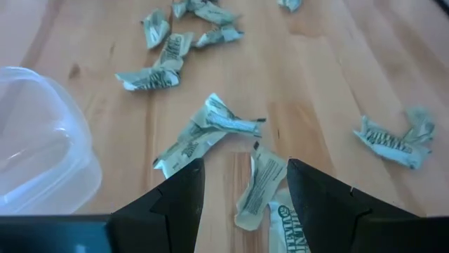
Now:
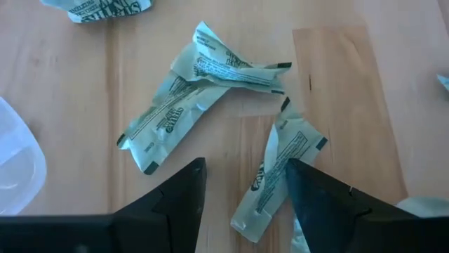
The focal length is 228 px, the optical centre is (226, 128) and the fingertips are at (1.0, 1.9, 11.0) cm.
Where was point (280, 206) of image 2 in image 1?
[263, 209]
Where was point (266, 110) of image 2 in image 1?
[250, 148]
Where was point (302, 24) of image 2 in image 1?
[272, 97]
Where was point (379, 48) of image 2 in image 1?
[320, 114]
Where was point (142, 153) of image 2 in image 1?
[170, 169]
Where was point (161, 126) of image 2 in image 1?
[184, 153]
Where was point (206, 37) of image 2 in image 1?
[215, 101]
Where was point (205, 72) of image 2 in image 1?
[213, 122]
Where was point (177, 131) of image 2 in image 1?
[194, 156]
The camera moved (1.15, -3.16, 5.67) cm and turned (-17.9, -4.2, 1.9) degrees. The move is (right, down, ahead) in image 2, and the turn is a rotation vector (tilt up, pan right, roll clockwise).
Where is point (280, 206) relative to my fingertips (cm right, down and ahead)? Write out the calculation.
Match in image 1: (263, 209)
Lens distortion: small
Corrected for the turn = (263, 209) rotated by (17.9, 4.2, -1.9) degrees = (279, 134)
Parallax in y = 134 - 206 = -72 px
Pixels from centre = 134 - 128 = 6 px
Depth = (focal length × move down - pixels from centre × move ahead) / parallax = (228 × (-3.16) - 6 × 5.67) / (-72) = (-720.48 - 34.02) / (-72) = -754.5 / (-72) = 10.5 cm
Right of the camera = (x - centre x) × depth / focal length = (280 - 226) × 10.5 / 228 = 2.5 cm
Down from the camera = (y - centre y) × depth / focal length = (206 - 128) × 10.5 / 228 = 3.6 cm
From the fingertips = (right, down, depth) - fingertips = (2.5, 3.6, 10.5) - (1.0, 1.9, 11.0) = (1.5, 1.7, -0.5) cm
Between the fingers? maybe
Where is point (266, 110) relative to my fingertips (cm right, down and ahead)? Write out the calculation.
Match in image 1: (250, 148)
Lens distortion: small
Corrected for the turn = (250, 148) rotated by (17.9, 4.2, -1.9) degrees = (267, 75)
Parallax in y = 75 - 110 = -35 px
Pixels from centre = 75 - 128 = -53 px
Depth = (focal length × move down - pixels from centre × move ahead) / parallax = (228 × (-3.16) - (-53) × 5.67) / (-35) = (-720.48 - (-300.51)) / (-35) = -419.97 / (-35) = 12.0 cm
Right of the camera = (x - centre x) × depth / focal length = (266 - 226) × 12.0 / 228 = 2.1 cm
Down from the camera = (y - centre y) × depth / focal length = (110 - 128) × 12.0 / 228 = -0.9 cm
From the fingertips = (right, down, depth) - fingertips = (2.1, -0.9, 12.0) - (1.0, 1.9, 11.0) = (1.1, -2.8, 1.0) cm
Between the fingers? no
